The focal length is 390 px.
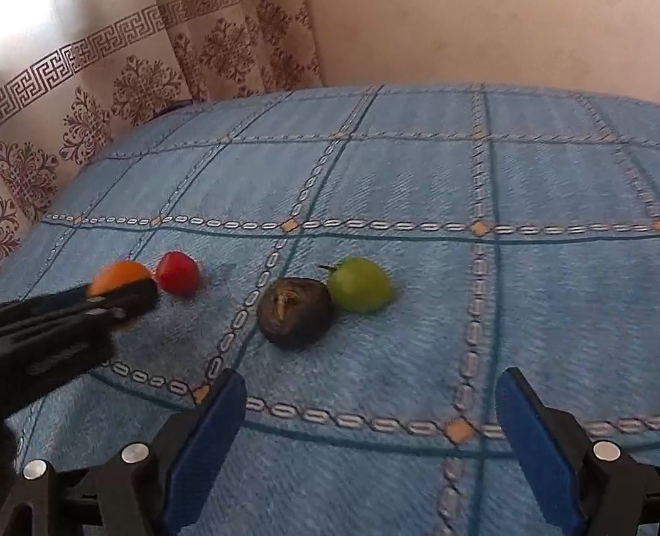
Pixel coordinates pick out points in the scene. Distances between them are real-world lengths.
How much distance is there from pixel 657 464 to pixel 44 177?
2.271 feet

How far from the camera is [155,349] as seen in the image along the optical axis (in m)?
0.209

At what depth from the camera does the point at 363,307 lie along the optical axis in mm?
191

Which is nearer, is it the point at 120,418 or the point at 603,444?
the point at 603,444

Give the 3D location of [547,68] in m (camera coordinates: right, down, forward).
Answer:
(0.574, -0.549, 0.823)

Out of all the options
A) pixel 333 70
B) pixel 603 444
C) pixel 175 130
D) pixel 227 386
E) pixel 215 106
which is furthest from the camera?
pixel 333 70

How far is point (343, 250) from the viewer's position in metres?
0.235

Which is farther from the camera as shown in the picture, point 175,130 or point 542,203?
point 175,130

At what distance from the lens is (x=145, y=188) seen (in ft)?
1.147

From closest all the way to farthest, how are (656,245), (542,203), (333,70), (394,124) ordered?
(656,245), (542,203), (394,124), (333,70)

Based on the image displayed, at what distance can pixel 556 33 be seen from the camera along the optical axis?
742 millimetres

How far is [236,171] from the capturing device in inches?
12.92

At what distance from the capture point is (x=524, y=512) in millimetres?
111

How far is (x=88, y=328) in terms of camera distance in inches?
4.63

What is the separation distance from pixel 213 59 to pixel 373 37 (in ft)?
1.634

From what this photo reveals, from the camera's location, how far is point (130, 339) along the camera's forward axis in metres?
0.216

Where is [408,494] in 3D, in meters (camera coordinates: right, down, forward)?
(0.029, 0.089, 0.130)

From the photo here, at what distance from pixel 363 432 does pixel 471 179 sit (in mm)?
190

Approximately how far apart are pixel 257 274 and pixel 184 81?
515mm

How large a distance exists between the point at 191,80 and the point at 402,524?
0.716 metres

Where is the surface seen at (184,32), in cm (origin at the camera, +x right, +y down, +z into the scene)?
(-27.4, -42.4, 57.0)

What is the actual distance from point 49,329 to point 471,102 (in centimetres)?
40.6
